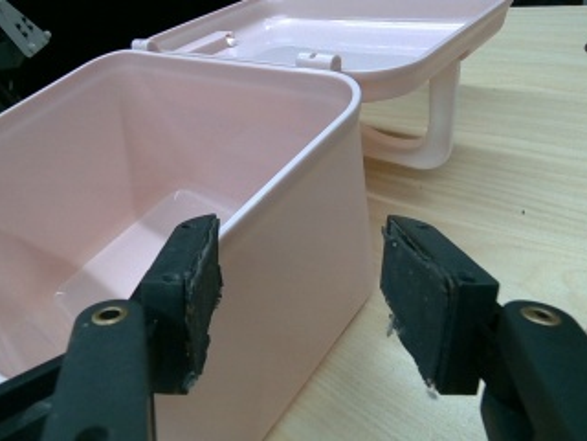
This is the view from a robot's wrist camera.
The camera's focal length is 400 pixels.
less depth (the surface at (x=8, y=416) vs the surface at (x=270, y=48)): the surface at (x=8, y=416)
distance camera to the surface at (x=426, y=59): 20.0 cm
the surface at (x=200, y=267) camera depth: 7.7 cm
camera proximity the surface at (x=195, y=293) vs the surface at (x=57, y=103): the surface at (x=195, y=293)
